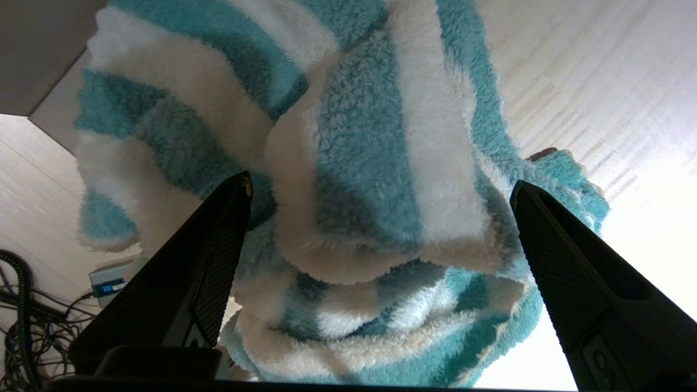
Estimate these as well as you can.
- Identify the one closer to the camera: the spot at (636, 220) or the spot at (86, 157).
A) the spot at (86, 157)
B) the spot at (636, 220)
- A)
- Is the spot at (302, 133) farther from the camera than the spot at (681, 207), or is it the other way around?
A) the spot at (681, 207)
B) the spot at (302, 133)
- A)
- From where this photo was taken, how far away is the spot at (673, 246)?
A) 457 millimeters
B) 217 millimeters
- B)
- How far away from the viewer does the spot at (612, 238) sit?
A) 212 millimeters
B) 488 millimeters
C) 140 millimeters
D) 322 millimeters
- A)
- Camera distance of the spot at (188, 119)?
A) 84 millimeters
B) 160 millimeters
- B)
